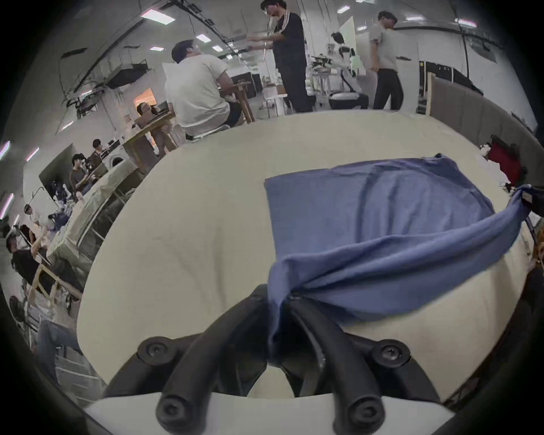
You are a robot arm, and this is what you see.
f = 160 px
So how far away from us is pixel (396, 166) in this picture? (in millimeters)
324 millimeters
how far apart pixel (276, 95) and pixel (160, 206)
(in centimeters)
225.7 centimeters
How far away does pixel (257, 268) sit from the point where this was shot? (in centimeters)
23.9 centimeters
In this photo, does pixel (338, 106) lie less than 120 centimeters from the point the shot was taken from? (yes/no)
No
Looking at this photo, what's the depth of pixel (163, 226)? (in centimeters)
36.4 centimeters
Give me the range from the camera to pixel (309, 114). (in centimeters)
77.1 centimeters
